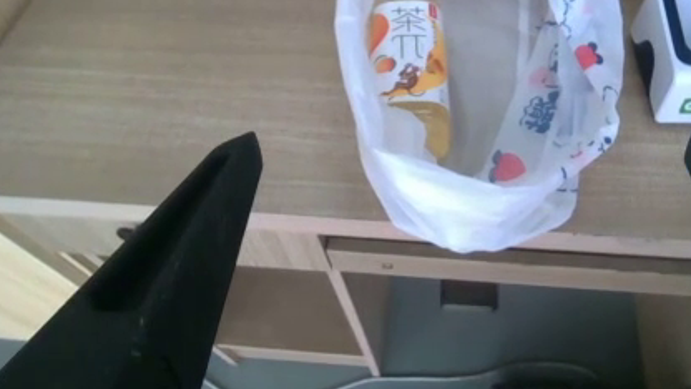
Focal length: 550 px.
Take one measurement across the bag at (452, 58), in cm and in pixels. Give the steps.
True size ≈ 21.1 cm
Endpoints: (339, 58), (622, 58)
Size in the image = 622 − 339 = 283 px
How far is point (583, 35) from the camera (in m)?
0.44
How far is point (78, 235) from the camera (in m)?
0.50
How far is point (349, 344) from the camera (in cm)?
94.5
